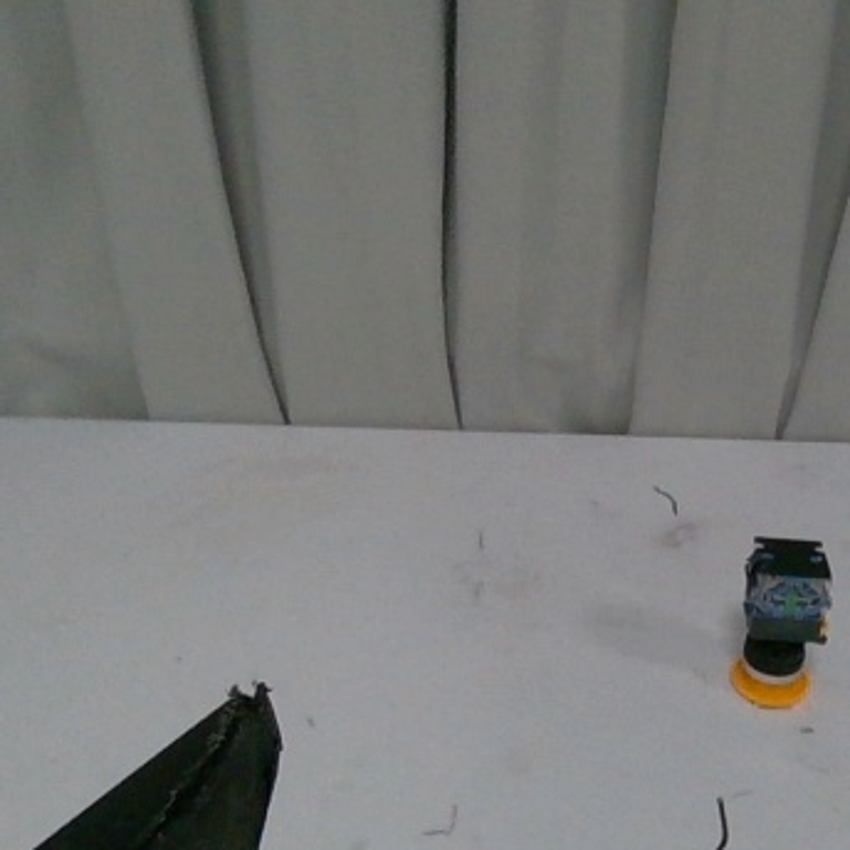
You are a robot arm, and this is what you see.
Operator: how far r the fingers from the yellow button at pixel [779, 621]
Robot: 14.0 in
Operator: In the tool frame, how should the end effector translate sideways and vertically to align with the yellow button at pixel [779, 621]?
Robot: right 3.3 in, down 7.9 in
